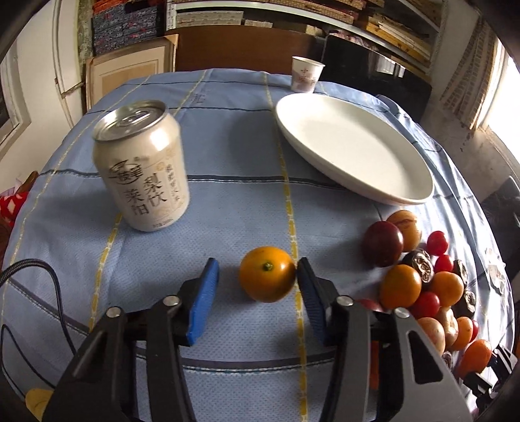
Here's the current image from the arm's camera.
If you crop this photo from the bottom edge upward, is the paper cup the last of the two to be cut away, compared with the big orange located at x=268, y=270?
Answer:
yes
Cropping away the half of the image without the part of the white oval plate located at x=347, y=142, which half would be kept, left or right?
Answer:
right
If the big orange located at x=268, y=270 gets picked up only if it is not closer to the camera than the paper cup, does the big orange located at x=268, y=270 get picked up?
Answer:
no
From which side should air be blown at the white oval plate located at x=347, y=142 to move it away from the photo's middle, left or right?
Answer:
left
